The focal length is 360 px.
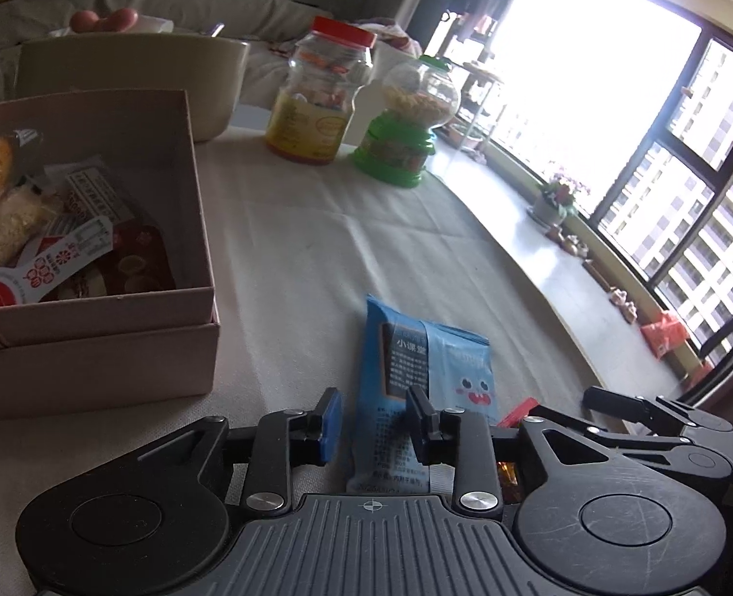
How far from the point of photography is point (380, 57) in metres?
1.295

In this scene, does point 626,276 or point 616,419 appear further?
point 626,276

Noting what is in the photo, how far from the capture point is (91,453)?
10.6 centimetres

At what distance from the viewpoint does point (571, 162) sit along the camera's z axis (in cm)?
245.0

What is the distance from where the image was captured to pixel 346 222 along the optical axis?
0.297 m

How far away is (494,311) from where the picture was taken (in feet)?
0.958

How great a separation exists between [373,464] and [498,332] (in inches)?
6.65

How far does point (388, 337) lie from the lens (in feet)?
0.651

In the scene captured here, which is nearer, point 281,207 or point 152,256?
point 152,256

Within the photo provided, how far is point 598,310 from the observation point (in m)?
1.818

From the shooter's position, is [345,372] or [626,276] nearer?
[345,372]

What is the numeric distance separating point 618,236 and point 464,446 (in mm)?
2969

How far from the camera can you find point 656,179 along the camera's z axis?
194.9cm

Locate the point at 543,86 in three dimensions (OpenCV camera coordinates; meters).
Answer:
(1.496, -1.814, 2.420)

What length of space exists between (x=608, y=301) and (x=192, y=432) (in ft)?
8.228

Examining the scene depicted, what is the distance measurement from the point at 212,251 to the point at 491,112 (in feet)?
11.302

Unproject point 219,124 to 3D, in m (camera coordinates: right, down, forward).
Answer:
(-0.143, -0.170, 0.302)

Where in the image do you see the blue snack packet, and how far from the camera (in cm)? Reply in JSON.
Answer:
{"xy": [419, 372], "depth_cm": 18.9}
